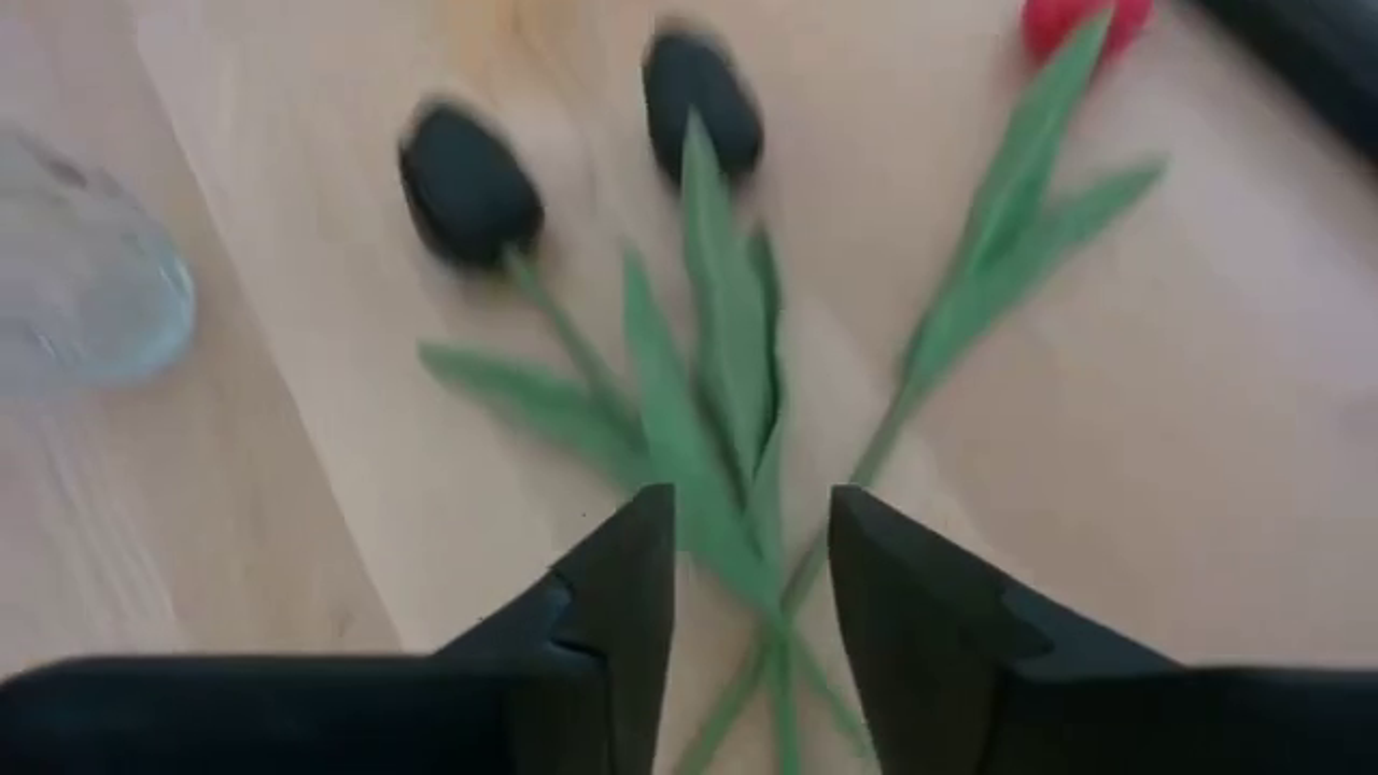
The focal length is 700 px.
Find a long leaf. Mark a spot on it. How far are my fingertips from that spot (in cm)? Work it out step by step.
Where the fingertips would meet: pixel (760, 507), depth ~ 10.9 cm
Long leaf: pixel (539, 399), depth ~ 19.0 cm
Ahead = object depth - fingertip depth = 19.0 - 10.9 = 8.1 cm
Right of the fingertips ~ -5.2 cm
Down from the fingertips ~ -1.6 cm
Distance = sqrt(ahead**2 + right**2 + down**2) = sqrt(8.1**2 + (-5.2)**2 + (-1.6)**2) = 9.8 cm
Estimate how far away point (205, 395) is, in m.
0.19
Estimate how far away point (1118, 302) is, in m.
0.19
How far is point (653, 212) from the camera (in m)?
0.21
